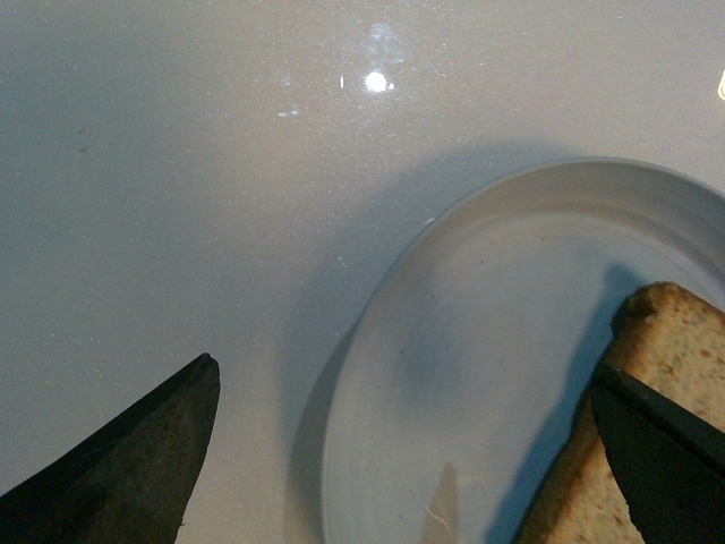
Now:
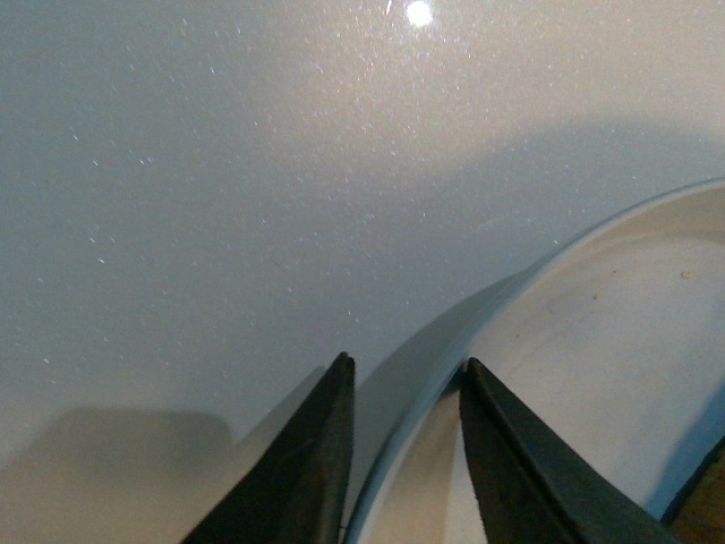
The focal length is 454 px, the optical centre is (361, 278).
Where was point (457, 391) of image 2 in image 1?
on the gripper
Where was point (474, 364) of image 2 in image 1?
on the gripper
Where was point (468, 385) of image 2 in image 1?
on the gripper
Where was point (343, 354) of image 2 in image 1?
on the gripper
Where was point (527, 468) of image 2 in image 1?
on the gripper
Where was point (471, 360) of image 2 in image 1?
on the gripper
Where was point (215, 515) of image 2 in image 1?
on the gripper
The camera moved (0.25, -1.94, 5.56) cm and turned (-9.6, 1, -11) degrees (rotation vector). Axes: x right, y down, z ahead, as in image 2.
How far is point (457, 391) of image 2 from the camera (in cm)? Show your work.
Match in image 1: it moves with the camera, so can't triangulate
Depth ≈ 10.0 cm
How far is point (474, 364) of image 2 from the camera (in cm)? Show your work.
Match in image 1: it moves with the camera, so can't triangulate
Depth ≈ 9.1 cm
